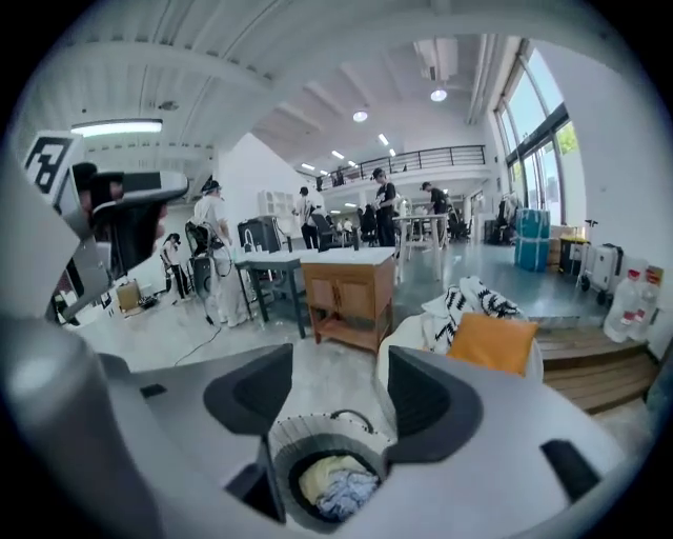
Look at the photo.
[request] between the spot at 422,315 and the spot at 270,275 which is further from camera
[a] the spot at 270,275
[b] the spot at 422,315
[reply] [a] the spot at 270,275
[request] Camera distance of the spot at 439,133?
[a] 6.69 metres
[b] 4.19 metres
[reply] [b] 4.19 metres
[request] Depth reading at the spot at 273,206?
[a] 5.69 metres
[b] 3.93 metres
[reply] [b] 3.93 metres
[request] How do the spot at 274,178 and the spot at 389,288 compare, which is closer to the camera?
[a] the spot at 389,288
[b] the spot at 274,178
[reply] [a] the spot at 389,288
